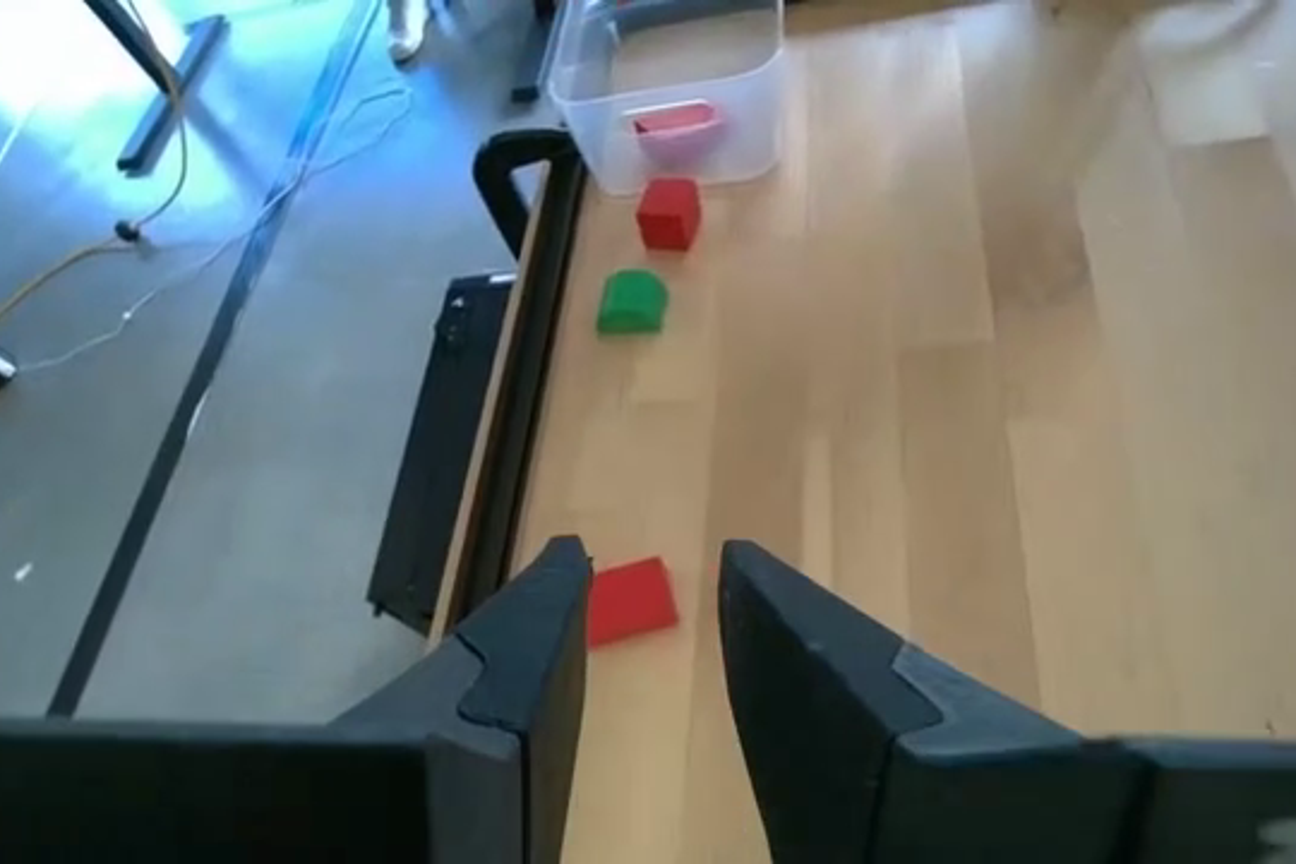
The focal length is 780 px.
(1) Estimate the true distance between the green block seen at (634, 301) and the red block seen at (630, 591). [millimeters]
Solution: It's about 173 mm.
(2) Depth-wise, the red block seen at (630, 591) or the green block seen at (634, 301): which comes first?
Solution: I'd say the red block.
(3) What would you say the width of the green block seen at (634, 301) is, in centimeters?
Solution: roughly 3.6 cm
